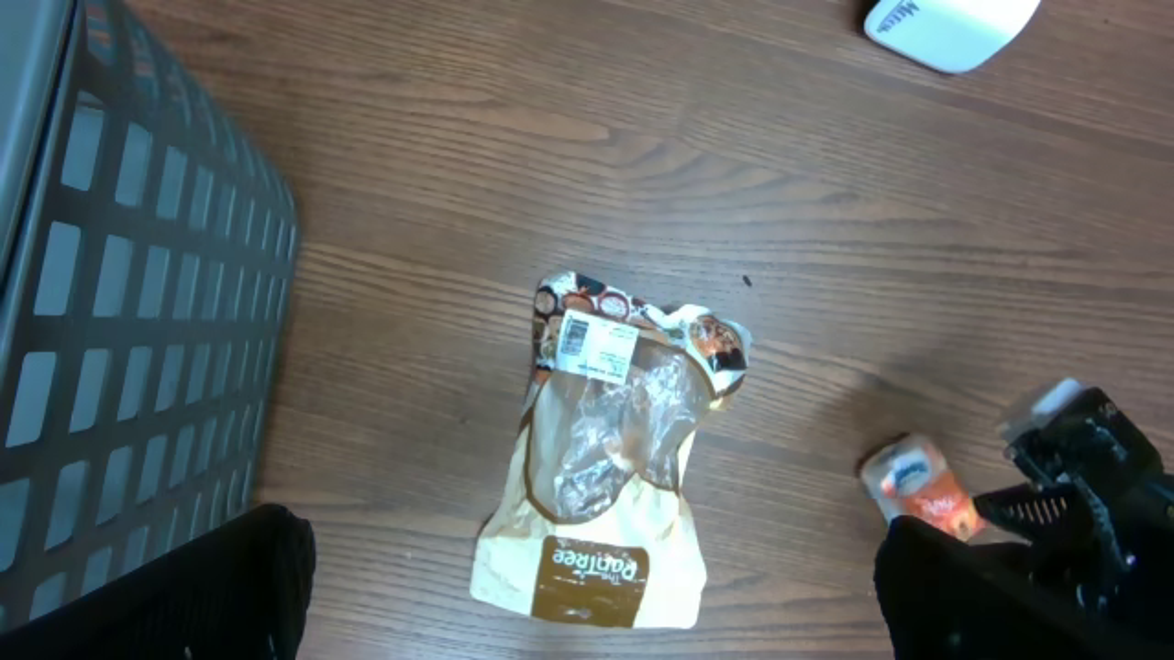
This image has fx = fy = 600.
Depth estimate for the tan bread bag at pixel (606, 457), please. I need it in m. 0.373 meters.
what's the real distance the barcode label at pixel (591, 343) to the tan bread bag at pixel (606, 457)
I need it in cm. 7.2 centimeters.
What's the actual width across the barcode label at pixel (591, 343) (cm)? 4.8 centimeters.
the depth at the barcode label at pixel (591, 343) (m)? 0.378 meters.
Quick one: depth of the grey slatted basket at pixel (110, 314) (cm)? 19.3 centimeters.
